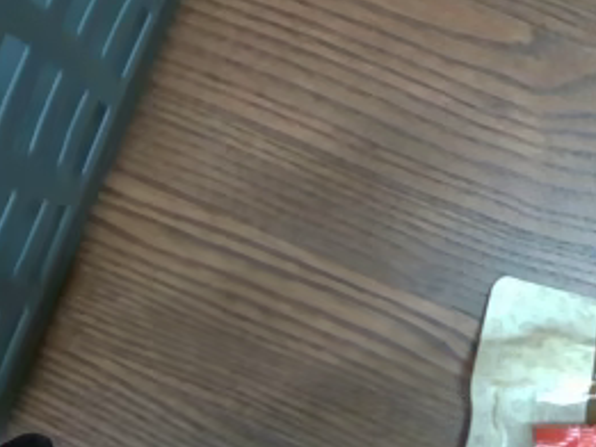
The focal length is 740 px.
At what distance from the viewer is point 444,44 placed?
0.302 metres

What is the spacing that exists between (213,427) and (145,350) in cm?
4.1

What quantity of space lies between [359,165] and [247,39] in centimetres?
7.0

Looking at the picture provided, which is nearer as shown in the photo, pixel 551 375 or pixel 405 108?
pixel 551 375

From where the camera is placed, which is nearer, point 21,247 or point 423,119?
point 21,247

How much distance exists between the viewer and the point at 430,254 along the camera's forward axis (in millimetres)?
293

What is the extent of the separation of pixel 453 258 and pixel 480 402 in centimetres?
5.7

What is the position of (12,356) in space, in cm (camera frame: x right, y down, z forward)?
(-10.0, 4.8, 29.1)

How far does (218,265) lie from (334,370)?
62mm

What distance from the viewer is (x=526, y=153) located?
29.1cm

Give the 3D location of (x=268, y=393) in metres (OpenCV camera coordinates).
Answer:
(-0.010, 0.066, 0.298)

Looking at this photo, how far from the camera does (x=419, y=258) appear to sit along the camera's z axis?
29.4 centimetres

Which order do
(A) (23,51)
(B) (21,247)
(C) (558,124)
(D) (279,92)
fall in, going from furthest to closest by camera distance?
(D) (279,92)
(C) (558,124)
(B) (21,247)
(A) (23,51)

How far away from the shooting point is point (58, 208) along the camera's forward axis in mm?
278

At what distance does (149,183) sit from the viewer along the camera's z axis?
31.5 cm

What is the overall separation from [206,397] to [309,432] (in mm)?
42

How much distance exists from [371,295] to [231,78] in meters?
0.106

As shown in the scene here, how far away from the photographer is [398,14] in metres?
0.306

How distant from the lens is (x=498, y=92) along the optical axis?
0.970 ft

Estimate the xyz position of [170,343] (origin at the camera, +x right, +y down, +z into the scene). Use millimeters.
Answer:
(-48, 47, 307)

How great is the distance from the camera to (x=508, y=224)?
289mm

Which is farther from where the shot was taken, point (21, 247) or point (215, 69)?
point (215, 69)

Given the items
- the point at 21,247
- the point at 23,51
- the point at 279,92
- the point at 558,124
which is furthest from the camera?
the point at 279,92
